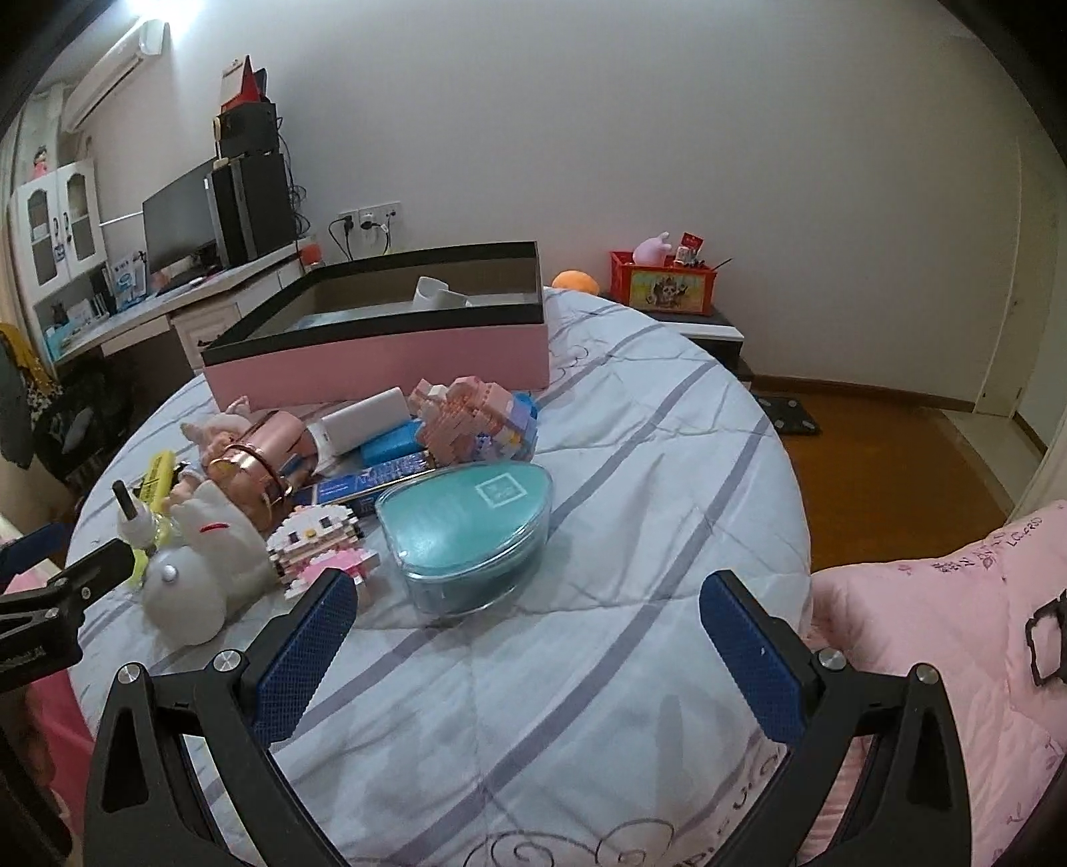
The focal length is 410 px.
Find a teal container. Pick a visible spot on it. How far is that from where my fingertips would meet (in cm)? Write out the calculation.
Where the fingertips would meet: pixel (528, 571), depth ≈ 12.9 cm
Teal container: pixel (465, 531), depth ≈ 14.3 cm
Ahead = object depth - fingertip depth = 14.3 - 12.9 = 1.4 cm
Right of the fingertips ≈ -2.2 cm
Down from the fingertips ≈ -1.1 cm
Total distance = √(ahead² + right² + down²) = √(1.4² + (-2.2)² + (-1.1)²) = 2.8 cm
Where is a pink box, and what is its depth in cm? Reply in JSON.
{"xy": [342, 332], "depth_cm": 24.8}
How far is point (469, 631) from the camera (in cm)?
14.0
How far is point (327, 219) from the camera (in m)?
1.216
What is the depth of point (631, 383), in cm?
27.1
